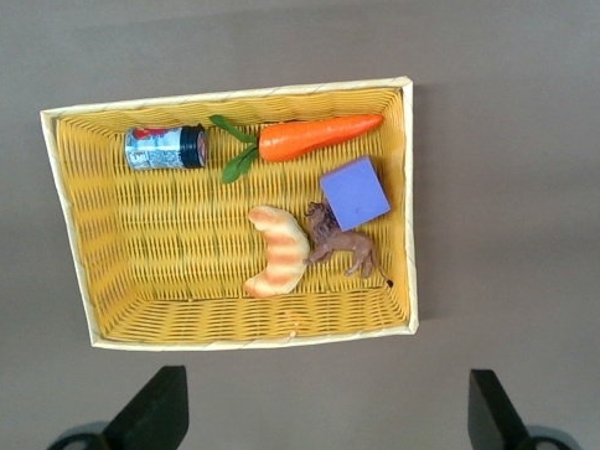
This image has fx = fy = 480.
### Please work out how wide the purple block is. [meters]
0.060 m.

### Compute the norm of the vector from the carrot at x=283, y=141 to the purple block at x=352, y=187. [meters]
0.092 m.

